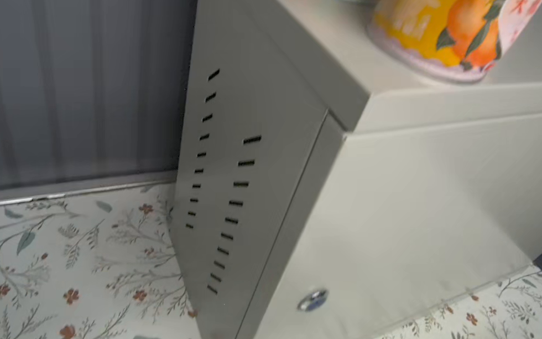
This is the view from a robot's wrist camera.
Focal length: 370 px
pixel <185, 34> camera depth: 47.4cm
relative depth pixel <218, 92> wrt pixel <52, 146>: -20.4cm
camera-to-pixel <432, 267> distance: 37.7cm
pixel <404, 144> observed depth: 19.2cm
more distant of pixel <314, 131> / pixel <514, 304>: Pixel <514, 304>
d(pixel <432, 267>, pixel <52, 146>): 48.9cm
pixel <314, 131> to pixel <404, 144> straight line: 4.6cm
